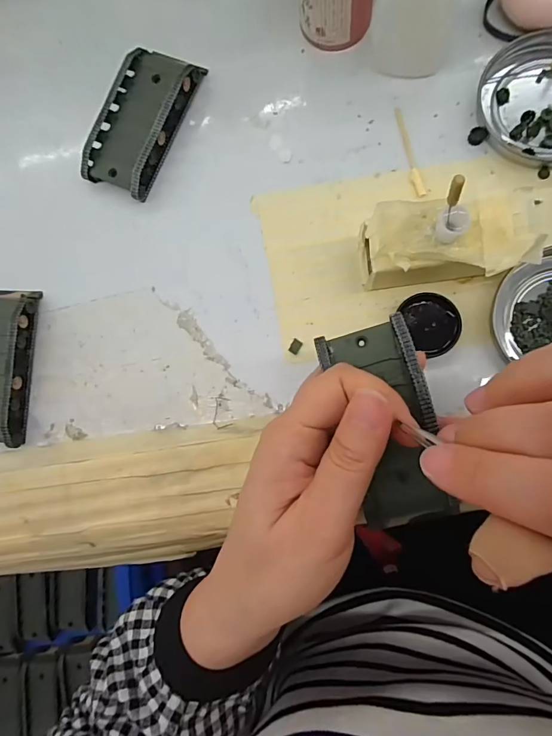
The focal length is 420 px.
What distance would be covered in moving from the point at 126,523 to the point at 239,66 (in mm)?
301

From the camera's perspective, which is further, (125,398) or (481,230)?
(125,398)

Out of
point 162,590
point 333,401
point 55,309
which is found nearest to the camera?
point 333,401

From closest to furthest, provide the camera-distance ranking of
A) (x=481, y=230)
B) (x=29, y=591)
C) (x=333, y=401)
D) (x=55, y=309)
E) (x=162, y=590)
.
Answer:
(x=333, y=401) → (x=481, y=230) → (x=162, y=590) → (x=55, y=309) → (x=29, y=591)

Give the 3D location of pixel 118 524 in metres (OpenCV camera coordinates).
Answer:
(-0.092, 0.092, 0.244)

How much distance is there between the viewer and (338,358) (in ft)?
0.661

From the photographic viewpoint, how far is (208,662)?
7.53 inches

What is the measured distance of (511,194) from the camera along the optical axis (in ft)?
0.689

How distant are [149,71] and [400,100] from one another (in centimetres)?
16.0

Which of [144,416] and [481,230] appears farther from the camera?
[144,416]

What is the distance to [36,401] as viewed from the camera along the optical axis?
26.7 cm

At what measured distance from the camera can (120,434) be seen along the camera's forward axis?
0.840 ft

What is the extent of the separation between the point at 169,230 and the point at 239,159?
6.4cm

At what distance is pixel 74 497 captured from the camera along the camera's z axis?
24.7 cm

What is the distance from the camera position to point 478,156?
247 mm

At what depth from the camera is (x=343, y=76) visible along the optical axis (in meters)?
0.264

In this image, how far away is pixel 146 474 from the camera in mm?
242

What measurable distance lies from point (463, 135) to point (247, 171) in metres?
0.131

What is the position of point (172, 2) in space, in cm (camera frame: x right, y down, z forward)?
(-7.1, -25.2, 28.7)

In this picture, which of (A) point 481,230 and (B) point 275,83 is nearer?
(A) point 481,230

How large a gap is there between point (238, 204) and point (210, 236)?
0.089ft

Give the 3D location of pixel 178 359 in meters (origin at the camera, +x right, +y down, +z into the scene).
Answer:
(-0.060, -0.005, 0.256)

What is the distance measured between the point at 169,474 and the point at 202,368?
0.212ft
